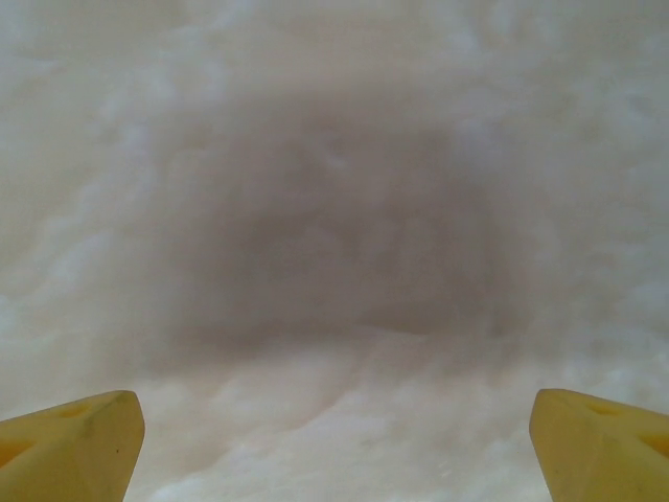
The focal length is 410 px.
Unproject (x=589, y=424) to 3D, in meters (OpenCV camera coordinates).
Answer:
(0.046, 0.030, 0.073)

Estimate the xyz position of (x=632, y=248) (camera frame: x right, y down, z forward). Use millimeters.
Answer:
(104, -2, 142)

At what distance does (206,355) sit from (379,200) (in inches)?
2.98

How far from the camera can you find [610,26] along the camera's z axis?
14.6cm

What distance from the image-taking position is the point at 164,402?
0.130 meters

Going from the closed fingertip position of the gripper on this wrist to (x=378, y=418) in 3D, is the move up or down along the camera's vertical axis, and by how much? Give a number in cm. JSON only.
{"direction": "down", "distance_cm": 1.8}

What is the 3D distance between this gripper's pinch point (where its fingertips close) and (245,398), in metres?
0.050

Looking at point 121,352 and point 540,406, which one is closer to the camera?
point 540,406

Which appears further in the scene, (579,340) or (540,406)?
(579,340)

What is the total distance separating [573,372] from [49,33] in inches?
8.19

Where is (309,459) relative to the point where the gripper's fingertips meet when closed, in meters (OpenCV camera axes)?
(-0.009, 0.031, 0.039)

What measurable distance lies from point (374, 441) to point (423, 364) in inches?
1.17

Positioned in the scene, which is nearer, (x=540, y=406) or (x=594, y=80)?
(x=540, y=406)

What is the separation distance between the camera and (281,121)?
13.7cm

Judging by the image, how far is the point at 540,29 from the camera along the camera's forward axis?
0.473 feet

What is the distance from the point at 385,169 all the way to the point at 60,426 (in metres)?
0.110

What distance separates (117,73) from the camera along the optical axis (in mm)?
135

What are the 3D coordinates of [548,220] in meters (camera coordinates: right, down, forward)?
(0.073, -0.012, 0.141)

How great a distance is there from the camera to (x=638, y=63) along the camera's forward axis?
5.74 inches

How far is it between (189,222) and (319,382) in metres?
0.067

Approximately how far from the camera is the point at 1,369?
128 millimetres

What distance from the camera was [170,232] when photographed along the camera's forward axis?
133 millimetres

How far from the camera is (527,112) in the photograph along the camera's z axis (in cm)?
14.2

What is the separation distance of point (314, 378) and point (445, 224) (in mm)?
67

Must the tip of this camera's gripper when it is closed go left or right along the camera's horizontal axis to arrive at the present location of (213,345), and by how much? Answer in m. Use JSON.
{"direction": "left", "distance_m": 0.040}
